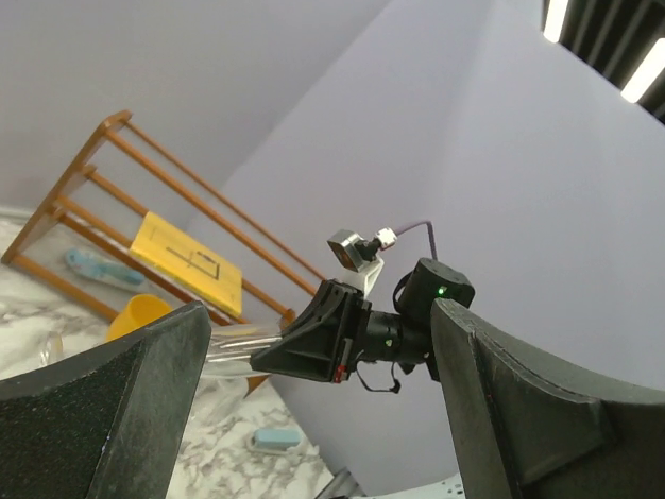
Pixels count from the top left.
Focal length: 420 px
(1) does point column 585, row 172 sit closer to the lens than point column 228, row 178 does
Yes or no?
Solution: Yes.
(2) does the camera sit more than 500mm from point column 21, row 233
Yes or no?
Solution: Yes.
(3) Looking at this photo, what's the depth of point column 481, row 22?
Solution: The camera is 883mm from point column 481, row 22.
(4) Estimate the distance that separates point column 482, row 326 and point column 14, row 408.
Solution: About 100mm.
